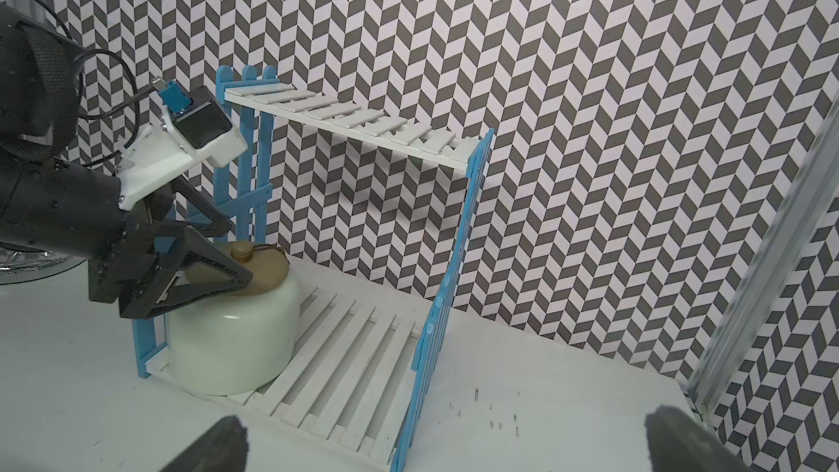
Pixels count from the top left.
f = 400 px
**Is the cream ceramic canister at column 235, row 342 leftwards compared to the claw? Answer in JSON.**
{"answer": true}

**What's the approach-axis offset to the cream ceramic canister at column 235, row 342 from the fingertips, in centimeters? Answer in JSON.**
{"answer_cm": 22.4}

